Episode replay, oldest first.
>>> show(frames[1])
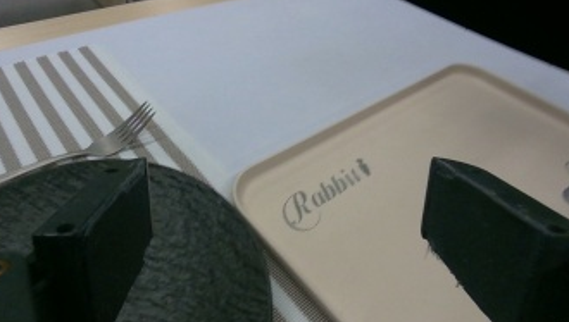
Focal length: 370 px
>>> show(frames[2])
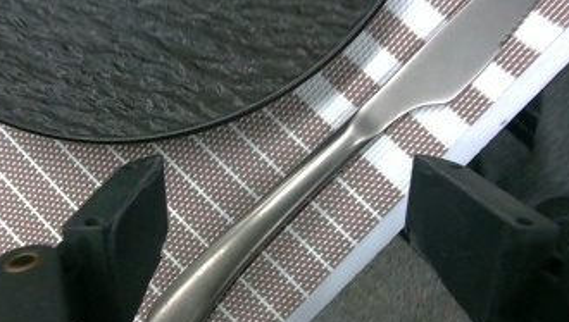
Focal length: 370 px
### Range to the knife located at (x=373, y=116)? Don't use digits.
thirteen centimetres

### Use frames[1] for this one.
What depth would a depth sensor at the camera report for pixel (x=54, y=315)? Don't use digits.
six centimetres

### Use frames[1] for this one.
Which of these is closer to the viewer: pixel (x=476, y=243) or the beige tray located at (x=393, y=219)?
pixel (x=476, y=243)

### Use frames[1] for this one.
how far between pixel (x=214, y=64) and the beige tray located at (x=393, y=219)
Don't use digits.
twenty-six centimetres

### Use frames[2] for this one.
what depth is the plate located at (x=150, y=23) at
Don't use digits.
twelve centimetres

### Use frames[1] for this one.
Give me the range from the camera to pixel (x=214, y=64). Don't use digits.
forty-two centimetres

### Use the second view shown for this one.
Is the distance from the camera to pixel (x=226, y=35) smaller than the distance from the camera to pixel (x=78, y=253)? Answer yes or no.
no

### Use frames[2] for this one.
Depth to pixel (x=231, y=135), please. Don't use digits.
fourteen centimetres

